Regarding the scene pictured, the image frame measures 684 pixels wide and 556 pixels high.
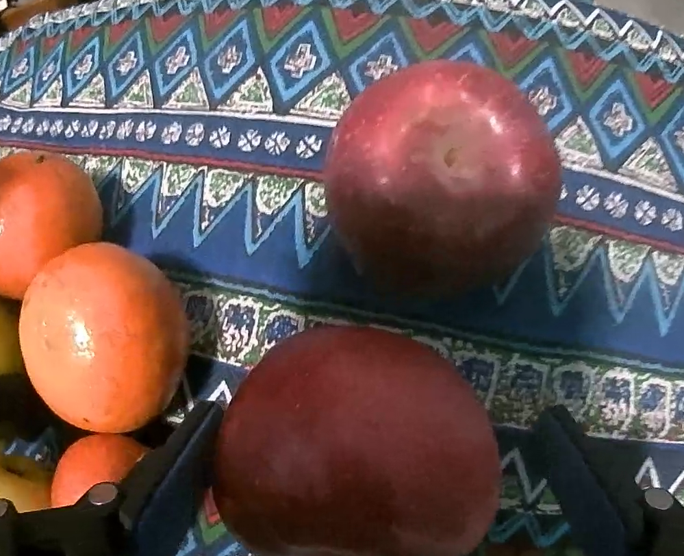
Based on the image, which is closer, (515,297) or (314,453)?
(314,453)

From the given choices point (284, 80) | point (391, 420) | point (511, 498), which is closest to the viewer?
point (391, 420)

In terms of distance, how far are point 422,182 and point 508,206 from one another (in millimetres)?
22

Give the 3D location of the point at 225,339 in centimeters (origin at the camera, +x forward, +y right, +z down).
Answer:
(15.5, -4.4, 2.3)

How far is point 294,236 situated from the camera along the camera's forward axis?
163 mm

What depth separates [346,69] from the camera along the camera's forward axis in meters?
0.172

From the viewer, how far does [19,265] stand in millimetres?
124

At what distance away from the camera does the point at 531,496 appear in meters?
0.121

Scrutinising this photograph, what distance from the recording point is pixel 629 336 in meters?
0.131

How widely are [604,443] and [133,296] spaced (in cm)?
16.5

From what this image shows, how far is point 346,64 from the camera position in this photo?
172 mm

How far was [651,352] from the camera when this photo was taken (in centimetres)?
12.7

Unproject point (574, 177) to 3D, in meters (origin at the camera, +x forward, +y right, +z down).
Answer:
(0.150, 0.093, -0.042)

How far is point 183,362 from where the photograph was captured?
0.439 ft

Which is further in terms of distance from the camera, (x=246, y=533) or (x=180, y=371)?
(x=180, y=371)

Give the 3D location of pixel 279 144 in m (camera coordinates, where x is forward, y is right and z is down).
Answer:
(0.173, -0.027, -0.057)

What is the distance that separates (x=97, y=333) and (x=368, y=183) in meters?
0.087

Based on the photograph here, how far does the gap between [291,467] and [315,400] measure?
0.050 ft

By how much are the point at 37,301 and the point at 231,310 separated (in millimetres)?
74

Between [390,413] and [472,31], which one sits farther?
[472,31]

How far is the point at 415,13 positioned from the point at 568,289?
0.455 ft

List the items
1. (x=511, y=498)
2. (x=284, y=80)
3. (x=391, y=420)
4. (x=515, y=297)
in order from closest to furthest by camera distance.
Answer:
(x=391, y=420) → (x=511, y=498) → (x=515, y=297) → (x=284, y=80)

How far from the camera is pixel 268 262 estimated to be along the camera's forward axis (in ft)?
0.530
